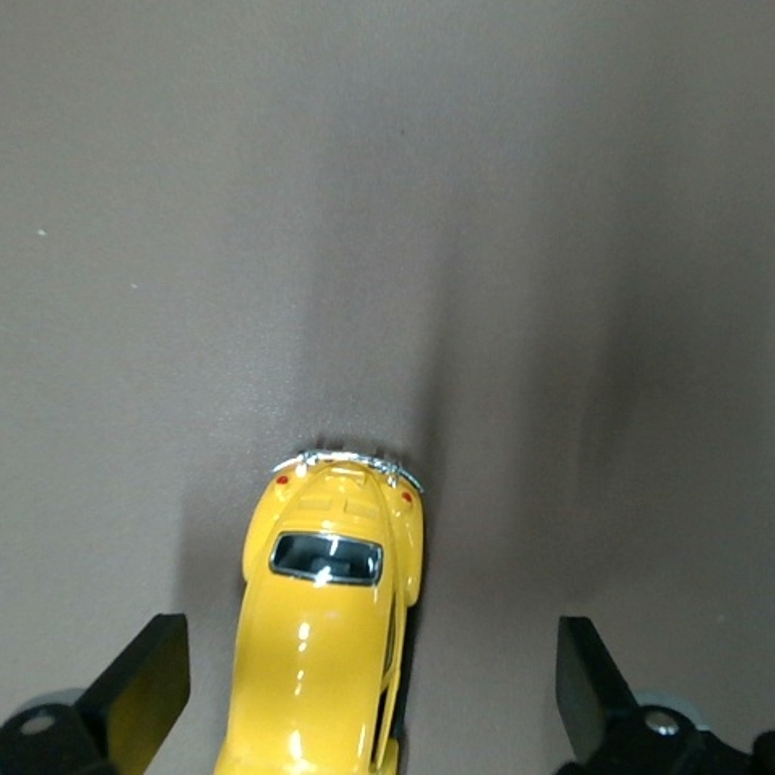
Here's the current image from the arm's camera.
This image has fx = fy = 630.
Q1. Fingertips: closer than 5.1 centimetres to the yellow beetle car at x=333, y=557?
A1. yep

